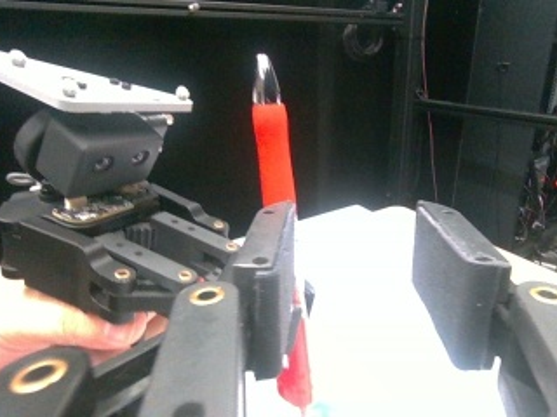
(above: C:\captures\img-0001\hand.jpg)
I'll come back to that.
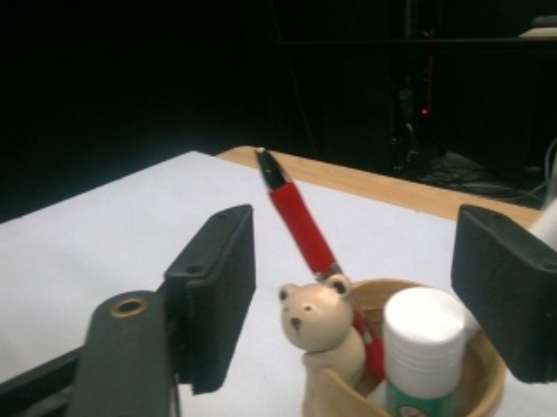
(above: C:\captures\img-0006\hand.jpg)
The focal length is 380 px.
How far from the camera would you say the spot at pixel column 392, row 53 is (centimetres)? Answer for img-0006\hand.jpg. approx. 108.7 centimetres
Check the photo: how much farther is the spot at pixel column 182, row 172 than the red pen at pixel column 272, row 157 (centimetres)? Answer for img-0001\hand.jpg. approx. 104.1 centimetres
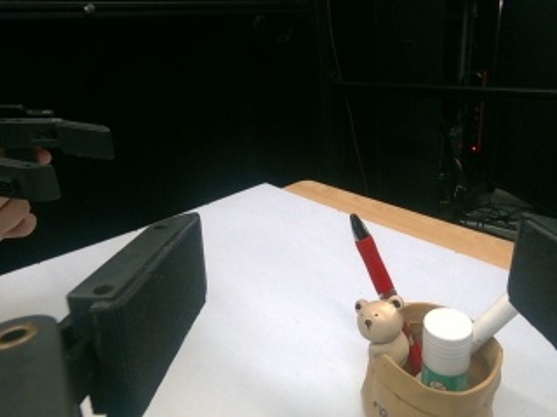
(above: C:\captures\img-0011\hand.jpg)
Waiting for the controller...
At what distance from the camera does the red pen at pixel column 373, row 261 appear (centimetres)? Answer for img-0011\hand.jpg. approx. 22.9 centimetres
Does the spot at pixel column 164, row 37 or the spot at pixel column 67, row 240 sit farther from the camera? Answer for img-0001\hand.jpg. the spot at pixel column 164, row 37
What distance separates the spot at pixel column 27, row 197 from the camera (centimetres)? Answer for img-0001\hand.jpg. approx. 17.7 centimetres
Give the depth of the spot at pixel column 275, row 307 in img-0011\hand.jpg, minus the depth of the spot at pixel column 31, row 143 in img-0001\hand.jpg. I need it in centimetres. 23.4 centimetres
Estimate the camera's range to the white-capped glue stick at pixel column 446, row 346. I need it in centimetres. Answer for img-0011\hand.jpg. approx. 18.7 centimetres
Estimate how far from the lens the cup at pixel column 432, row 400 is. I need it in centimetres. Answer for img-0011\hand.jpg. approx. 19.7 centimetres
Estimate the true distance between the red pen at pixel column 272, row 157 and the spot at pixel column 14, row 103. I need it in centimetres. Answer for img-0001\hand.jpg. approx. 103.1 centimetres
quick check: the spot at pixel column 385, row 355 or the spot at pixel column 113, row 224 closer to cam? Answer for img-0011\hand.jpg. the spot at pixel column 385, row 355
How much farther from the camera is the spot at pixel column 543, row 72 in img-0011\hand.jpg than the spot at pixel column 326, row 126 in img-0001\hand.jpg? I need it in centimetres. 24.9 centimetres
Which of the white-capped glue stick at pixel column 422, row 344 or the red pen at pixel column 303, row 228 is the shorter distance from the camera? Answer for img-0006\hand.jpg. the white-capped glue stick
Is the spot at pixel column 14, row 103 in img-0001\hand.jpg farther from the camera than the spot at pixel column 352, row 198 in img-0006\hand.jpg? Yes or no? yes
